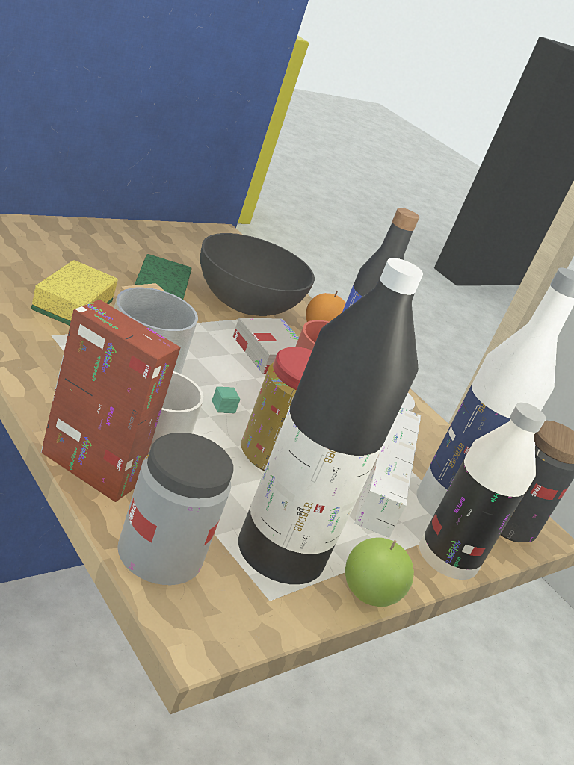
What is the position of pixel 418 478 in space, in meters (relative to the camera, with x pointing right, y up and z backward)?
(0.155, -0.113, -1.020)

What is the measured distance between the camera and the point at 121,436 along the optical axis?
0.784 m

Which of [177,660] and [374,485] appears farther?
[374,485]

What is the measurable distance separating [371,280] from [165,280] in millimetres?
282

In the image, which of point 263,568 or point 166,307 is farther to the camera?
point 166,307

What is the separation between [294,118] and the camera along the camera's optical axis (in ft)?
18.356

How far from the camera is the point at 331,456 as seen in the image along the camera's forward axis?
72.4cm

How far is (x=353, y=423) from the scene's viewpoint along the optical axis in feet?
2.320

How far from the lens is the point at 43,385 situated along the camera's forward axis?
933mm

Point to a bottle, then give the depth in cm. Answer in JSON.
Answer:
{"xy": [483, 496], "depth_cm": 83.5}

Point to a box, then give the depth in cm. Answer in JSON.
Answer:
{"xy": [389, 477], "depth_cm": 91.5}

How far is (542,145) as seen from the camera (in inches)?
146.10

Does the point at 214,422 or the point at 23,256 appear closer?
the point at 214,422

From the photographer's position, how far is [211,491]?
2.294 ft

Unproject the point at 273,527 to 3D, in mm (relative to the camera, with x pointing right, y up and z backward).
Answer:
(-12, -130, -775)

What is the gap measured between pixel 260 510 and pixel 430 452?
1.175 ft

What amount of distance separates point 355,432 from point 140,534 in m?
0.197

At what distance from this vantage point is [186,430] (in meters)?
0.851

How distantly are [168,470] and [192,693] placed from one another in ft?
0.573
